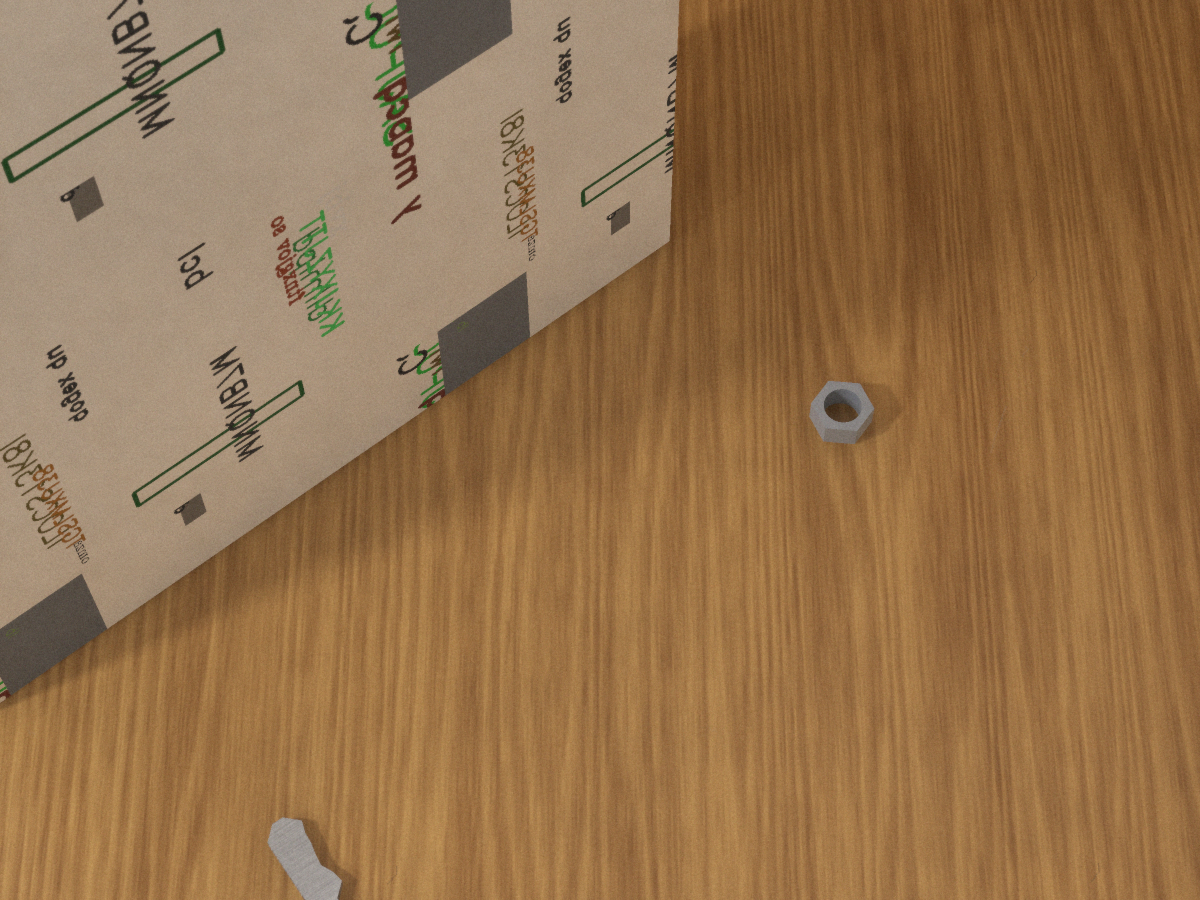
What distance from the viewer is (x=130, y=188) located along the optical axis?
0.423 meters

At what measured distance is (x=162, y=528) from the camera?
0.521 meters

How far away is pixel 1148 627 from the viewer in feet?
1.766

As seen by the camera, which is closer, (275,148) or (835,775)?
(275,148)

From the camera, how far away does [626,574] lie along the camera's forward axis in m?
0.545

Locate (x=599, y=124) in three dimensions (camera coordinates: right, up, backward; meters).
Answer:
(0.000, 0.071, -0.520)

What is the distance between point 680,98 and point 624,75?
98mm

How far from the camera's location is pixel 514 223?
52.7 cm

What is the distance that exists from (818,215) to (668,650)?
0.123 m

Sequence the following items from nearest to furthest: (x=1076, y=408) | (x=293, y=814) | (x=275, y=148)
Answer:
(x=275, y=148), (x=293, y=814), (x=1076, y=408)

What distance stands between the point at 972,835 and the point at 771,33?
0.722ft

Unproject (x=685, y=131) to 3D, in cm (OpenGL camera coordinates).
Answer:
(2.2, 8.1, -60.3)

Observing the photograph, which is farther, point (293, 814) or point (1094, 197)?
point (1094, 197)

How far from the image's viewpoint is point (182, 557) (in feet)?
1.763

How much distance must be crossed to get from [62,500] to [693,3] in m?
0.230

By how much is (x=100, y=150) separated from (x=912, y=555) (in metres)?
0.223

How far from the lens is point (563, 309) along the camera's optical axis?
0.575 metres

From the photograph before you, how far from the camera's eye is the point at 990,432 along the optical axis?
22.12 inches

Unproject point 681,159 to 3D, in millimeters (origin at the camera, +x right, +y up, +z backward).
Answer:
(21, 73, -599)

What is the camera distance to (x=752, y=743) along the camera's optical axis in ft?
1.724

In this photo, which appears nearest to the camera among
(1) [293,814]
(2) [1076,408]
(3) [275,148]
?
(3) [275,148]

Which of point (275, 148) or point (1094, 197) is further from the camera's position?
point (1094, 197)

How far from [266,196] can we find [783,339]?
6.41 inches
